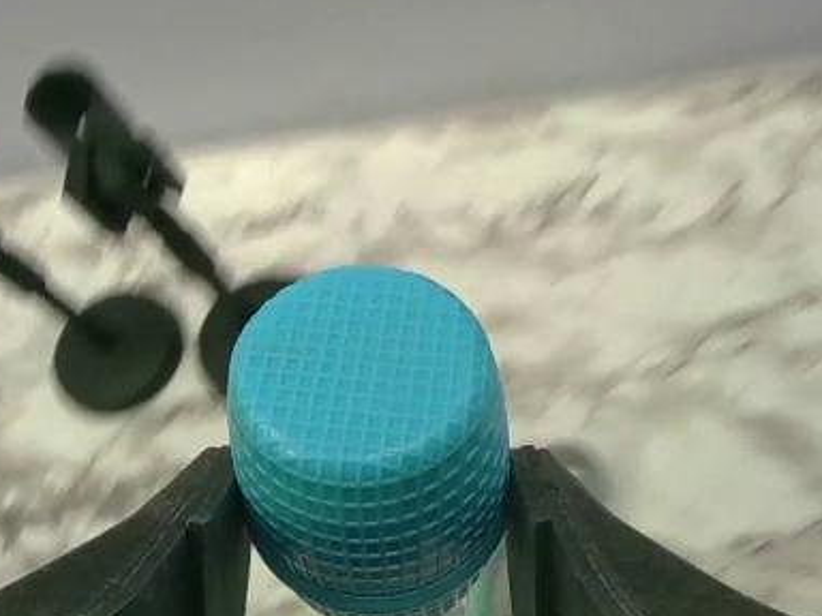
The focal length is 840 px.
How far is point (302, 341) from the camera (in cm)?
12.0
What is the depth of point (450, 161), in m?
0.663
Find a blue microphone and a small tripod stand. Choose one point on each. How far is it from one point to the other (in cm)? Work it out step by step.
Blue microphone: pixel (367, 416), depth ≈ 11.2 cm
Small tripod stand: pixel (120, 345), depth ≈ 64.7 cm
Gap in the image plane ≈ 22.3 cm
Depth gap = 64.7 − 11.2 = 53.5 cm
Total distance = √(gap in the image plane² + depth gap²) = √(22.3² + 53.5²) = 58.0 cm
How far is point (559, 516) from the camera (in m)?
0.105
